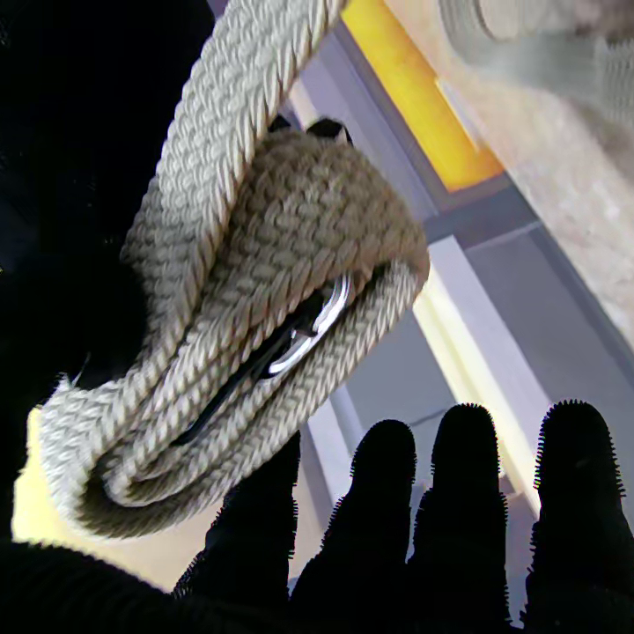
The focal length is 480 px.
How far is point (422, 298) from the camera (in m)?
0.470
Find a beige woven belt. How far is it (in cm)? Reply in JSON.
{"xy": [272, 221], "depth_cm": 9.6}
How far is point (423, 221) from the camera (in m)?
0.507
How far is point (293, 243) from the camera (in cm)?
9.5
